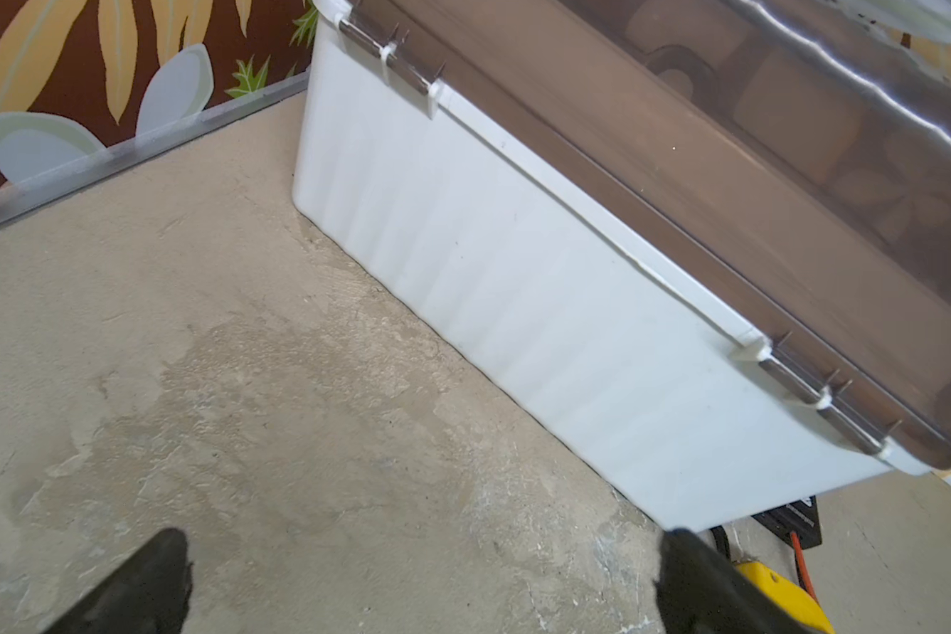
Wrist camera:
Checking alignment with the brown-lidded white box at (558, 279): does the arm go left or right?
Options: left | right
right
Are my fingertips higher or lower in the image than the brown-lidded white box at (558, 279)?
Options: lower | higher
lower
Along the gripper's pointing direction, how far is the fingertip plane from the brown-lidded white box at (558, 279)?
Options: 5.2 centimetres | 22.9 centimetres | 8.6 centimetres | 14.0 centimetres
14.0 centimetres
